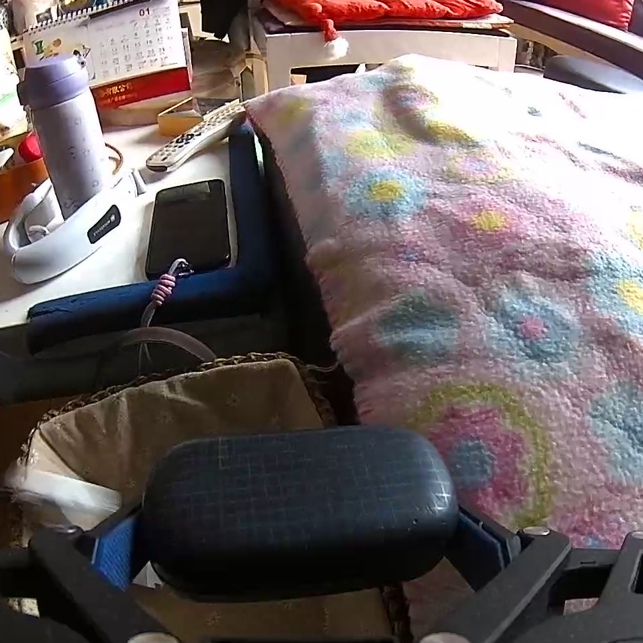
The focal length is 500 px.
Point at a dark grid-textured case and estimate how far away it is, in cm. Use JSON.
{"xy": [300, 509], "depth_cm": 10.7}
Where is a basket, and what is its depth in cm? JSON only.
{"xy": [184, 389], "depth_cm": 29.8}
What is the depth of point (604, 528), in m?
0.15
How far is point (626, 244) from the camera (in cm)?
24.3
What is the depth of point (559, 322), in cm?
21.6
